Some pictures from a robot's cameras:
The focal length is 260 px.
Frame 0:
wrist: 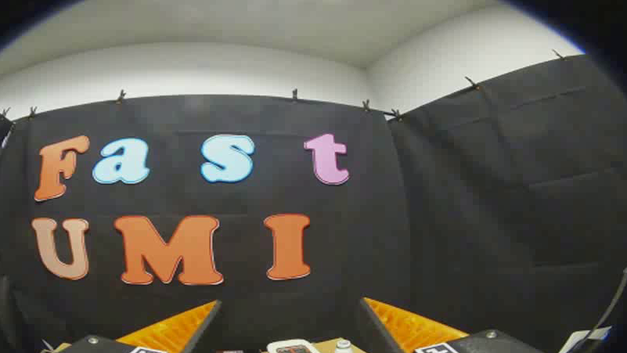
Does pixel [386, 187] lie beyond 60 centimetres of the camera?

Yes.

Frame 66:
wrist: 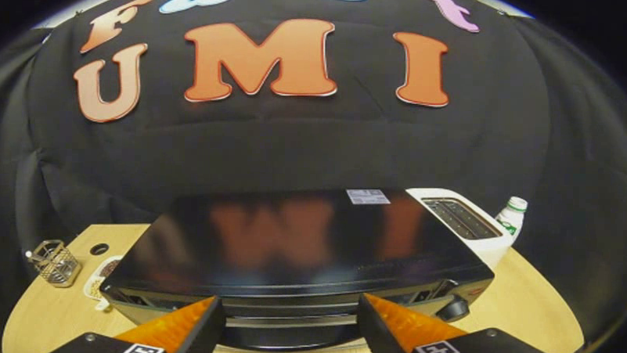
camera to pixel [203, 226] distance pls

27.0 centimetres.

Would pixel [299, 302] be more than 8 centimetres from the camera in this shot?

Yes.

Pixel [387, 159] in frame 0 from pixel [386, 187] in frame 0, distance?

17.5 centimetres.

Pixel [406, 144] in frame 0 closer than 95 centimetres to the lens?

No.

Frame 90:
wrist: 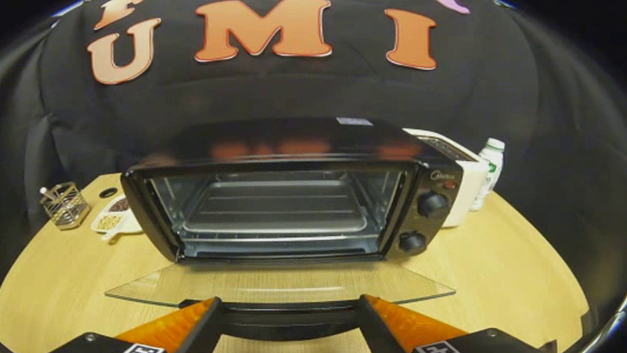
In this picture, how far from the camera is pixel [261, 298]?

28.1 centimetres.

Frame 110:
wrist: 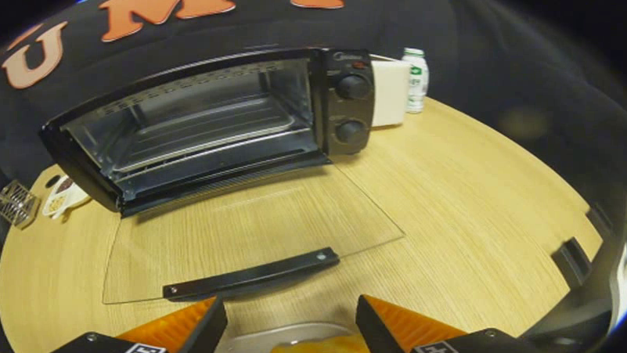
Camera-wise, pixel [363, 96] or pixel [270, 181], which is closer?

Pixel [363, 96].

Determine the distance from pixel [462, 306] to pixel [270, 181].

27.4 centimetres.

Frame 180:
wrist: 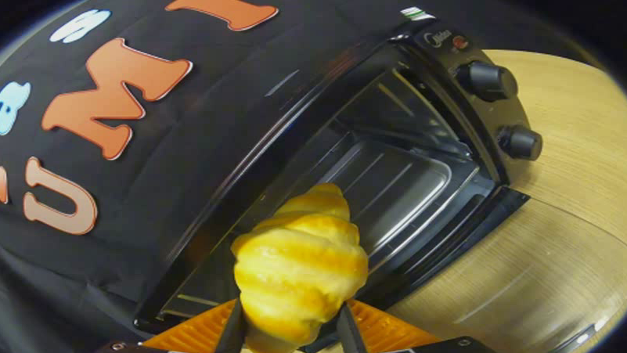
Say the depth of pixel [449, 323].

15.6 centimetres.

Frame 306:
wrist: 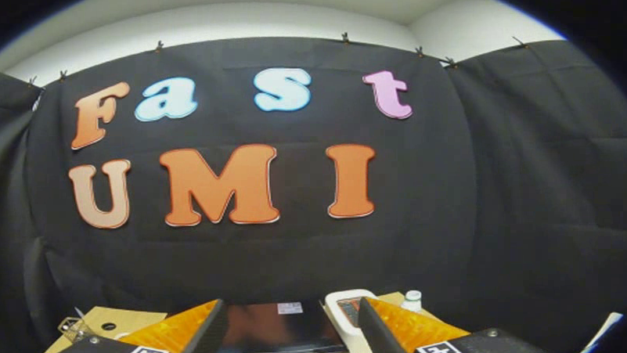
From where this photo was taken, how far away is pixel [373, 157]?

91.8 centimetres.

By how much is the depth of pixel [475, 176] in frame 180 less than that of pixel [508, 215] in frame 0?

63.1 centimetres.

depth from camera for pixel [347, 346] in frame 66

27.2 centimetres.

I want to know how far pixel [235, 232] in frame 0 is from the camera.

85.7 centimetres.

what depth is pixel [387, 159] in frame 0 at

127.0 centimetres.

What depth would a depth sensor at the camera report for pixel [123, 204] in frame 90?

47.6 centimetres.

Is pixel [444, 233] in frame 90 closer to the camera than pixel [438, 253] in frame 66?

No.

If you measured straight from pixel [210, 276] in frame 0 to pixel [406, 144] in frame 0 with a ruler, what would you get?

117.3 centimetres.

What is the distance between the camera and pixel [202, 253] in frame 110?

23.8 centimetres.

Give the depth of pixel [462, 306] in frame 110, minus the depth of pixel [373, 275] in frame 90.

-14.0 centimetres.

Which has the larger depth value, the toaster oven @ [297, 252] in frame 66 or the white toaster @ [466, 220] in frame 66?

The white toaster.

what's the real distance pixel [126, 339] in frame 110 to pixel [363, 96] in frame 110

30.2 centimetres.

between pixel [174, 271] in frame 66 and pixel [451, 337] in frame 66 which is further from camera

Pixel [174, 271] in frame 66.

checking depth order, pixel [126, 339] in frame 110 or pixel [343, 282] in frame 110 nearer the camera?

Pixel [126, 339] in frame 110.

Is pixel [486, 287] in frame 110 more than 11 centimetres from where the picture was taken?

Yes.

